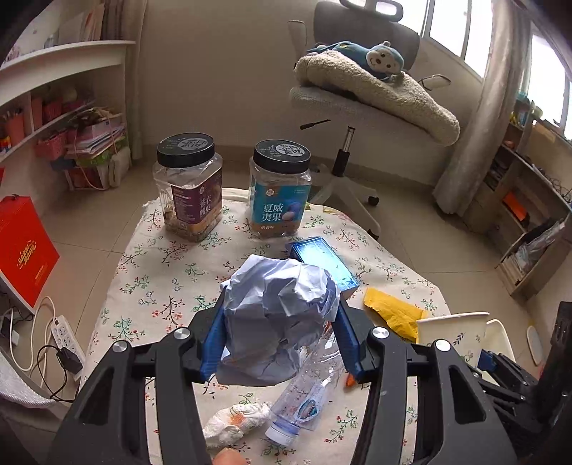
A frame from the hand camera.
Tell me the distance between the camera and the surface at (x=303, y=371).
1: 0.148 m 2: 0.401 m 3: 0.090 m 4: 0.244 m
4
how far away is the surface at (x=223, y=274) from the camera in this shot
1: 0.235 m 2: 0.332 m
2
Tell me the distance between the camera and the surface at (x=301, y=176).
1: 0.693 m 2: 0.334 m
2
Guess how far the surface at (x=234, y=412) is from the lens.
1: 0.253 m 2: 0.172 m
2
The surface at (x=277, y=114) vs the surface at (x=288, y=397), which is nearer the lens?
1: the surface at (x=277, y=114) 2: the surface at (x=288, y=397)
2
